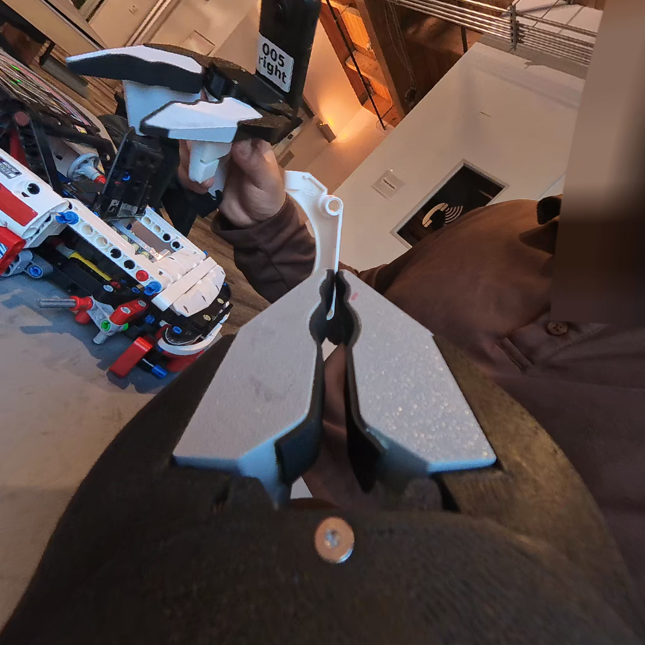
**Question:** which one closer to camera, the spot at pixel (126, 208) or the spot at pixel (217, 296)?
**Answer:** the spot at pixel (126, 208)

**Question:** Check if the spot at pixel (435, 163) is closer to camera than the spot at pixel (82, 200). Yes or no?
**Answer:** no

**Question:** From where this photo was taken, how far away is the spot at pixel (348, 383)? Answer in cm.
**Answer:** 8.1cm

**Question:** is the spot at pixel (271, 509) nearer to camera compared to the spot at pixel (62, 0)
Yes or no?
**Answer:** yes

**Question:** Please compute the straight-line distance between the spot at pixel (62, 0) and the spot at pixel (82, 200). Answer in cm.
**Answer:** 59.8cm

